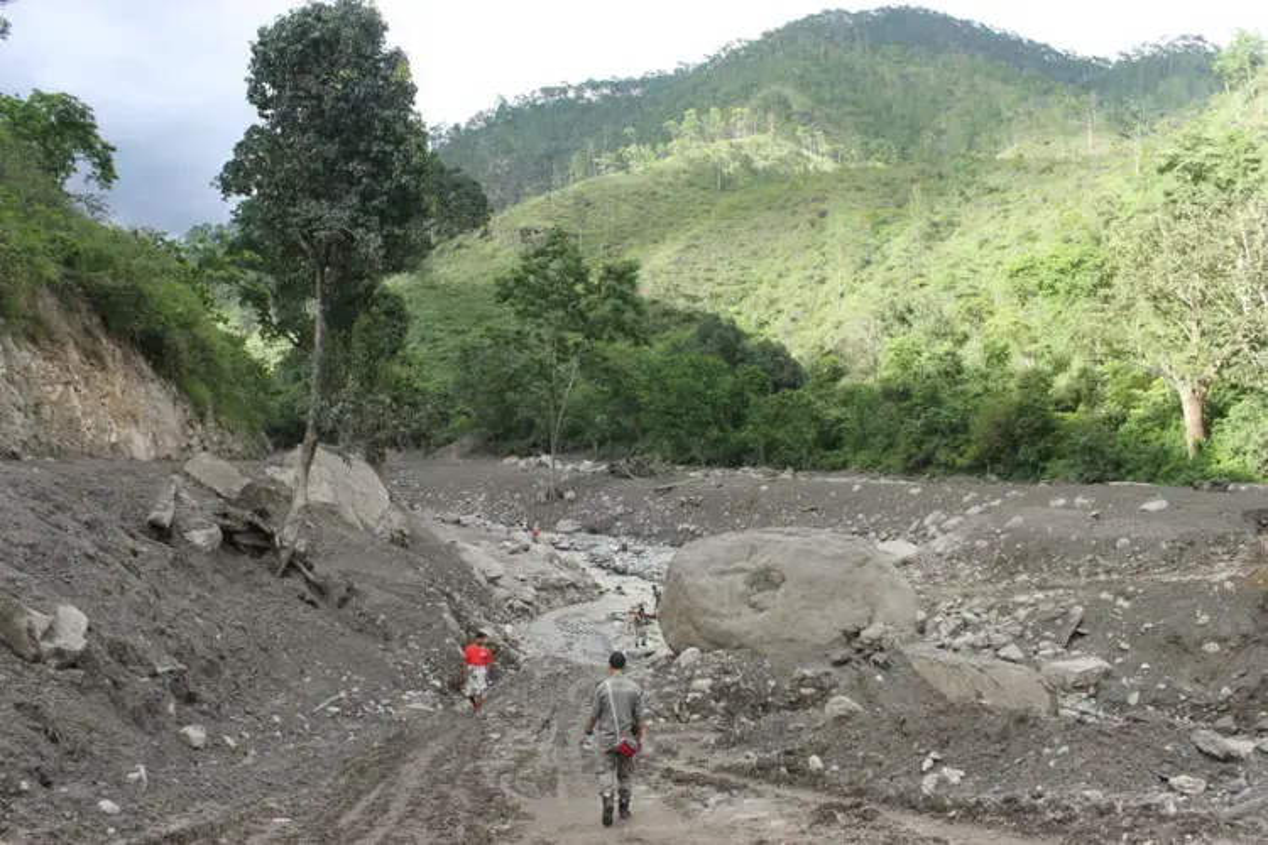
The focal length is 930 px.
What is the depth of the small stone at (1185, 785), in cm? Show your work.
Endpoints: (1167, 780), (1206, 790)
Real span ~ 35.0 cm
Span in the image = sqrt((1206 - 1167)**2 + (790 - 780)**2) = 40 px
Depth = focal length * real span / span in the image = 930 * 35.0 / 40 = 813.8 cm
